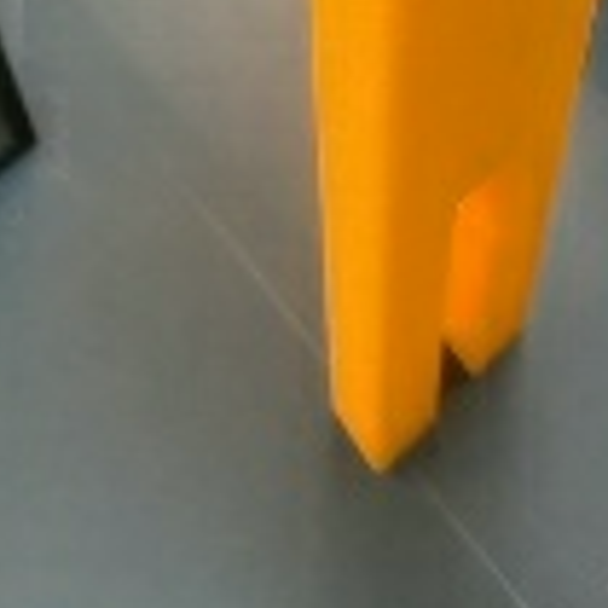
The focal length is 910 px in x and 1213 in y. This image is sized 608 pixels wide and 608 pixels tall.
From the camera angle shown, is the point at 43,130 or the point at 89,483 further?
the point at 43,130

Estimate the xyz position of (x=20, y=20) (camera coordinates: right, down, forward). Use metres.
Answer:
(-0.088, -0.067, 0.292)

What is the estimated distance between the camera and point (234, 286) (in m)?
0.253

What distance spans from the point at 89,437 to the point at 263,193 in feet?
0.226

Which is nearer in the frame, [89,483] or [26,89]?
[89,483]

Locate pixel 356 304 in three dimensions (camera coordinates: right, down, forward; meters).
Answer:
(0.011, 0.000, 0.183)

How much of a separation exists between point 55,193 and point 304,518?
103 mm

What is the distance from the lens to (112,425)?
9.45 inches

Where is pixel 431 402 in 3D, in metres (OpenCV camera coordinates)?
(0.032, 0.018, 0.222)

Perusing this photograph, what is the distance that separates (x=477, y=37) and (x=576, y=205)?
0.418ft

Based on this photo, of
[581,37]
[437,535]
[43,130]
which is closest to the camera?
[581,37]

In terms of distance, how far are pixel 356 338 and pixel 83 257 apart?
0.098 metres

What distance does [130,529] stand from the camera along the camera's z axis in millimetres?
230

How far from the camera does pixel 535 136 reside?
177 millimetres

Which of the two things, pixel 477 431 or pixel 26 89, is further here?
pixel 26 89

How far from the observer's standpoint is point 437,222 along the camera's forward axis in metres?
0.169

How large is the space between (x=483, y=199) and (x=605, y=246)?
0.077 metres

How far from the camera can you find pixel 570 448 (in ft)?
0.751

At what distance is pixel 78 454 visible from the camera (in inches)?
9.36

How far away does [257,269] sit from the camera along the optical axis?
10.01 inches

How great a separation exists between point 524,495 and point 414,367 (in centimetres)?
4.6

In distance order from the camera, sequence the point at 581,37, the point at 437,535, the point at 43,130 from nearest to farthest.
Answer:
the point at 581,37
the point at 437,535
the point at 43,130

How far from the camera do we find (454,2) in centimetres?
13.0
